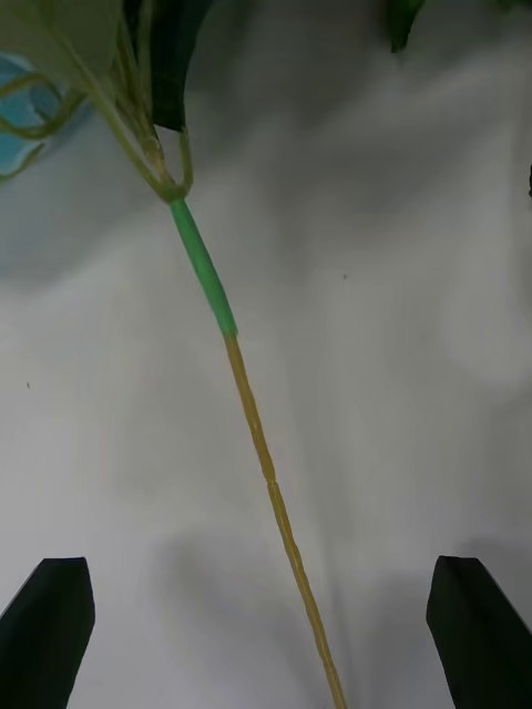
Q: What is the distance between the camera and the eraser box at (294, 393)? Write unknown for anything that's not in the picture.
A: unknown
Q: Find the thin tan stem. Give the pixel, then the depth in centimetres. Write unknown for anything that's not in the picture.
A: (272, 499), 12.5 cm
